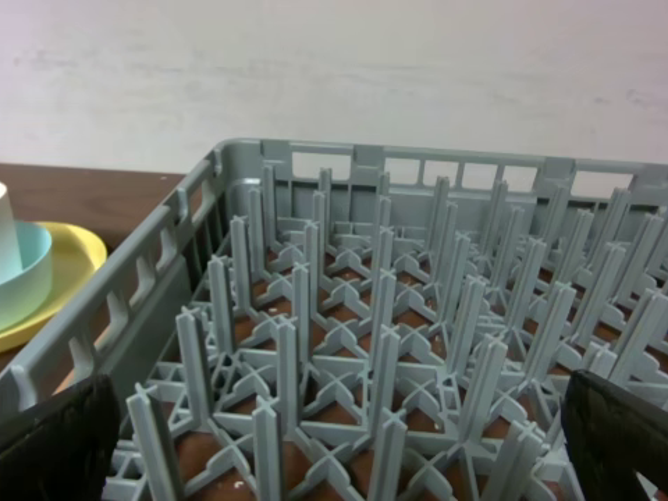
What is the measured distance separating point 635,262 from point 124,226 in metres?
0.499

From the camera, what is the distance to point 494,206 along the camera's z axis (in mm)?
431

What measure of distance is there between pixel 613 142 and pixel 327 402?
0.505 m

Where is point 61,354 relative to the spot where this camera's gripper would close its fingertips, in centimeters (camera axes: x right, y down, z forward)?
(-12.6, 1.4, 11.3)

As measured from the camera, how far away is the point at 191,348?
24.7cm

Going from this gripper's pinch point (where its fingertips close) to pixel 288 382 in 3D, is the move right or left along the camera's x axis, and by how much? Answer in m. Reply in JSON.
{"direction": "left", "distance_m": 0.025}

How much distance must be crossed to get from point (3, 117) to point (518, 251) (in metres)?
0.666

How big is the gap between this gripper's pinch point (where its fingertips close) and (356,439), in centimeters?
18.7

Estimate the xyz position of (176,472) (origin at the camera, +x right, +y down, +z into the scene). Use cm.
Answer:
(-7.8, 11.0, 22.3)

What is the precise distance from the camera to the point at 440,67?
534 millimetres

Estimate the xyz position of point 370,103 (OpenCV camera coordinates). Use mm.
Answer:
(46, -182, 559)

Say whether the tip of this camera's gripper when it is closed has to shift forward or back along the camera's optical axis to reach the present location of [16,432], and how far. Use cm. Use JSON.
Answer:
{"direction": "back", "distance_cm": 2.7}

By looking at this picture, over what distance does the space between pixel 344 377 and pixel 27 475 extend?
243 millimetres

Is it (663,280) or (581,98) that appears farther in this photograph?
(581,98)

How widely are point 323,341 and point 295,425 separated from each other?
0.247 ft

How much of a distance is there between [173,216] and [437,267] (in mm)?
228

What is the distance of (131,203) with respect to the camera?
0.541 metres

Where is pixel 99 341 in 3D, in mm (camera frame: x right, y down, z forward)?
(-132, 51, 252)

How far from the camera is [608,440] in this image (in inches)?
3.18

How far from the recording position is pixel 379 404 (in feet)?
0.851

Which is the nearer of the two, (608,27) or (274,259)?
(274,259)

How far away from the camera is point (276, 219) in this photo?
465mm

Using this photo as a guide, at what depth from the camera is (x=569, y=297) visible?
280mm

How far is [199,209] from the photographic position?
38.5cm

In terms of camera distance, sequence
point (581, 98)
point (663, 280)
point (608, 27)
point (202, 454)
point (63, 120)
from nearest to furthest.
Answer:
point (202, 454)
point (663, 280)
point (608, 27)
point (581, 98)
point (63, 120)

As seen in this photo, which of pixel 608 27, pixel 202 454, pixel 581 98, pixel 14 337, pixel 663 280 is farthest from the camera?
pixel 581 98

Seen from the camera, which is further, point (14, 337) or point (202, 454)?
point (14, 337)
